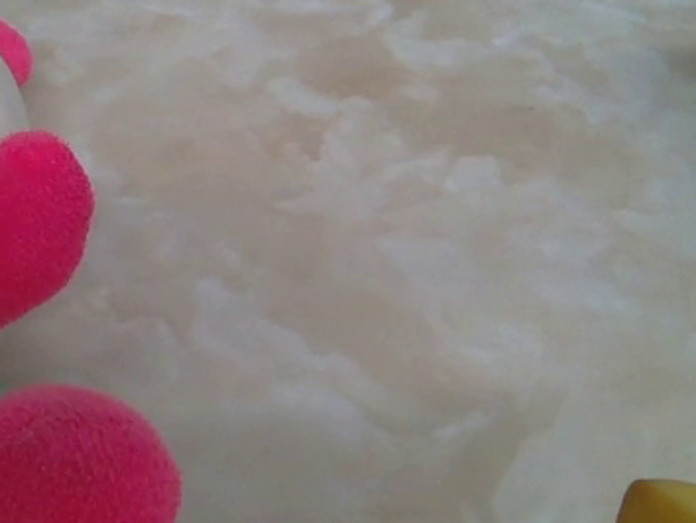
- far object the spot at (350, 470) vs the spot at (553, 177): the spot at (553, 177)
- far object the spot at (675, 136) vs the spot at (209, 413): the spot at (675, 136)
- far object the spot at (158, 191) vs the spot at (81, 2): the spot at (81, 2)
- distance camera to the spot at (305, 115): 24.5 cm
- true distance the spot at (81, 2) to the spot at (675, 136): 20.8 cm
